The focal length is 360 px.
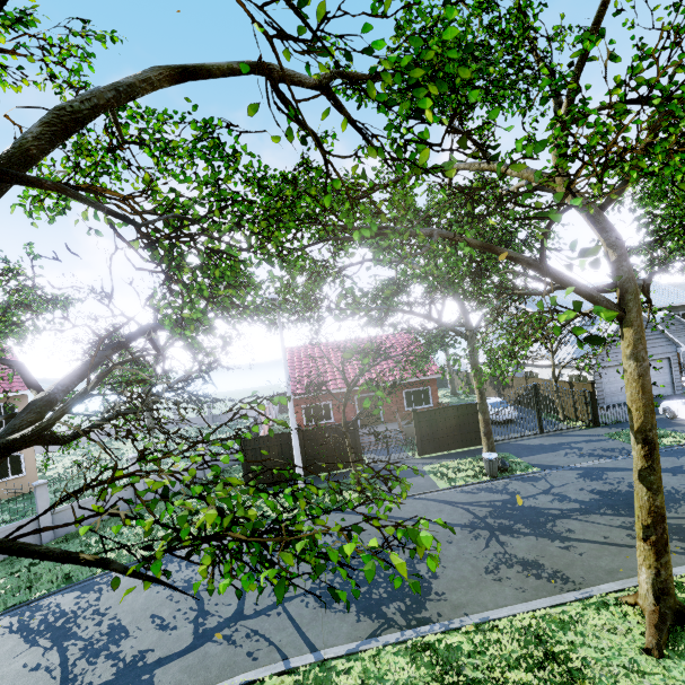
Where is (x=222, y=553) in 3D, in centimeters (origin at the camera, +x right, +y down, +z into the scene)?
(-115, 204, 348)

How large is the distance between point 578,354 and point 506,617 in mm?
20481

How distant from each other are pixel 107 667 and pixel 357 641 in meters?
5.65

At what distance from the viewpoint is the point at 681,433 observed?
17382 millimetres

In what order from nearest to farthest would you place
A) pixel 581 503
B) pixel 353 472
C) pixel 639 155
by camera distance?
pixel 353 472, pixel 639 155, pixel 581 503

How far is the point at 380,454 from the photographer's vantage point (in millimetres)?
20592

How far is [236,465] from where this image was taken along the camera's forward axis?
72.6 feet

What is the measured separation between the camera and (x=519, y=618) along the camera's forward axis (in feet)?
25.5

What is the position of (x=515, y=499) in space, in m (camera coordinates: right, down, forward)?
(6.46, 5.87, 13.31)

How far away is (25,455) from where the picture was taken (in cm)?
2283

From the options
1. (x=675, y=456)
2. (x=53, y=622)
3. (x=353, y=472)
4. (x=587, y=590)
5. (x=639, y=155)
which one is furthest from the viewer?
(x=675, y=456)

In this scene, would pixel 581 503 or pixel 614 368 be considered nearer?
pixel 581 503

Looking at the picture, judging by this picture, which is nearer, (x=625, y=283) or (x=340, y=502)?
(x=625, y=283)

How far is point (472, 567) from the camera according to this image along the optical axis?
32.1 ft

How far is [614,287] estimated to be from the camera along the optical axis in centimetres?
805

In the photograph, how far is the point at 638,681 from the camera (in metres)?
6.00

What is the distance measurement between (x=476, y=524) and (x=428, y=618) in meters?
4.53

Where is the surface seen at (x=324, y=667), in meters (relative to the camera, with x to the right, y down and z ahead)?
(-0.36, 6.64, 7.31)

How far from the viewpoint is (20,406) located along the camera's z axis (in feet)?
75.3

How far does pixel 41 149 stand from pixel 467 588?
38.4ft

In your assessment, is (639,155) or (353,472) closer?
(353,472)

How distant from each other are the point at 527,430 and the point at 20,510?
28465 mm

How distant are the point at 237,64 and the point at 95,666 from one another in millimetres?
12428
